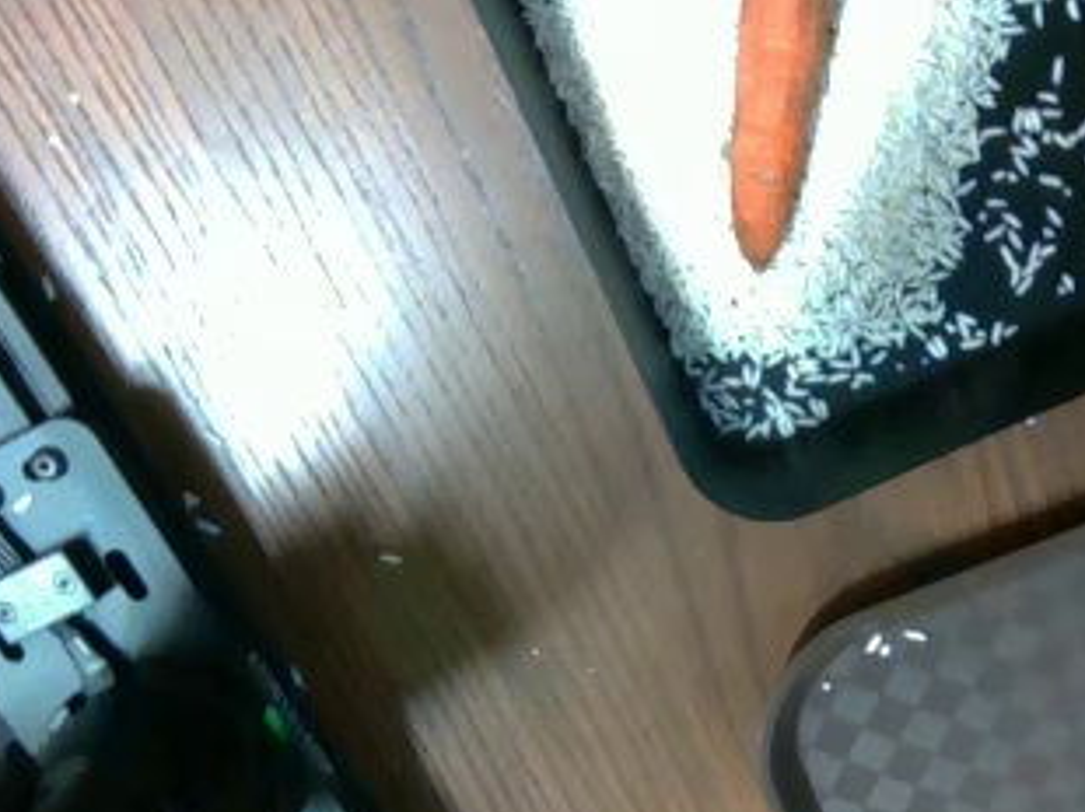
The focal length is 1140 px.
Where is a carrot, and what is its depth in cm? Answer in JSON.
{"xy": [768, 145], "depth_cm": 28.5}
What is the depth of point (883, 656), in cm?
35.0
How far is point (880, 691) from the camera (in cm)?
35.4
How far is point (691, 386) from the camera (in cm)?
32.1
